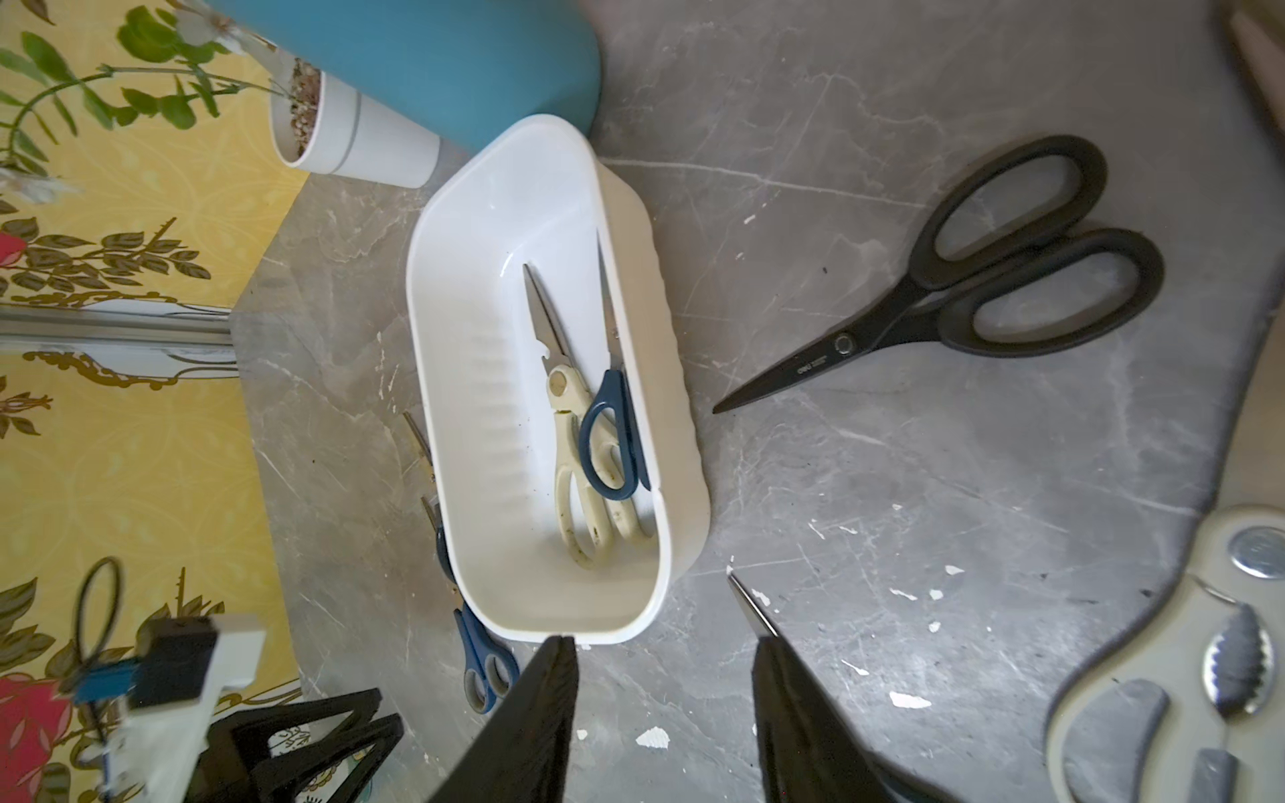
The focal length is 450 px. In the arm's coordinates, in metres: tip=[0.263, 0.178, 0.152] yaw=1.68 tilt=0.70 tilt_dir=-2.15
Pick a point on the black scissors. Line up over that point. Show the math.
Black scissors: pixel (1037, 249)
Spot straight below the gripper: (822, 503)
Offset right in the image ≈ 0.078 m
Offset up in the image ≈ 0.103 m
Image right, in the arm's axes = (cos(yaw), sin(yaw)) = (cos(1.68), sin(1.68)) = (-0.109, 0.994)
Image up, in the arm's axes = (-sin(yaw), cos(yaw)) = (-0.994, -0.109)
Move = offset right × image right + offset up × image up = 0.078 × (-0.109, 0.994) + 0.103 × (-0.994, -0.109) = (-0.111, 0.066) m
Goal = tip + move = (0.263, 0.178) + (-0.111, 0.066) = (0.152, 0.244) m
Length of the move = √((-0.111)² + 0.066²) = 0.129 m
Lined up before the move (within 0.02 m)? 0.129 ≥ 0.02, so no
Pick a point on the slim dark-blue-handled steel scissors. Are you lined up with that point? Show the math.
Slim dark-blue-handled steel scissors: pixel (613, 399)
Spot straight below the gripper: (822, 503)
Offset right in the image ≈ -0.112 m
Offset up in the image ≈ 0.045 m
Image right, in the arm's axes = (cos(yaw), sin(yaw)) = (cos(1.68), sin(1.68)) = (-0.109, 0.994)
Image up, in the arm's axes = (-sin(yaw), cos(yaw)) = (-0.994, -0.109)
Move = offset right × image right + offset up × image up = -0.112 × (-0.109, 0.994) + 0.045 × (-0.994, -0.109) = (-0.033, -0.116) m
Goal = tip + move = (0.263, 0.178) + (-0.033, -0.116) = (0.230, 0.062) m
Length of the move = √((-0.033)² + (-0.116)²) = 0.121 m
Lined up (within 0.02 m)? 0.121 ≥ 0.02, so no
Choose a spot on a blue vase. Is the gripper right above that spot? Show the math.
Blue vase: pixel (470, 65)
Spot straight below the gripper: (822, 503)
Offset right in the image ≈ -0.144 m
Offset up in the image ≈ 0.195 m
Image right, in the arm's axes = (cos(yaw), sin(yaw)) = (cos(1.68), sin(1.68)) = (-0.109, 0.994)
Image up, in the arm's axes = (-sin(yaw), cos(yaw)) = (-0.994, -0.109)
Move = offset right × image right + offset up × image up = -0.144 × (-0.109, 0.994) + 0.195 × (-0.994, -0.109) = (-0.178, -0.164) m
Goal = tip + move = (0.263, 0.178) + (-0.178, -0.164) = (0.085, 0.014) m
Length of the move = √((-0.178)² + (-0.164)²) = 0.242 m
Lined up (within 0.02 m)? 0.242 ≥ 0.02, so no
